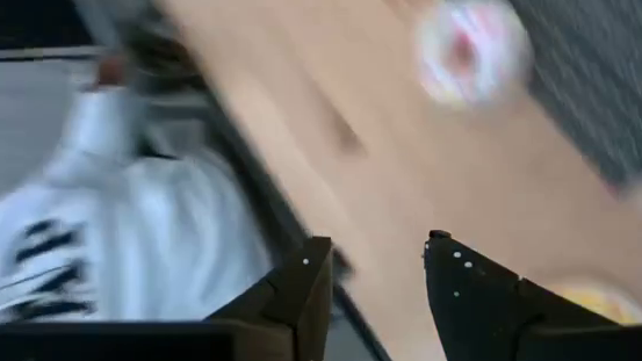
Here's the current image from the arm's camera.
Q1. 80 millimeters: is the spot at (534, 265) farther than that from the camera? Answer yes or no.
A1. yes

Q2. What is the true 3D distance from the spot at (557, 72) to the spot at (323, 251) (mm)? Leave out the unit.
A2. 124

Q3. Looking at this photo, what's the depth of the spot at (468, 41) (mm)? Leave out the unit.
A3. 156

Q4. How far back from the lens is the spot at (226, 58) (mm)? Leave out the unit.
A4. 291

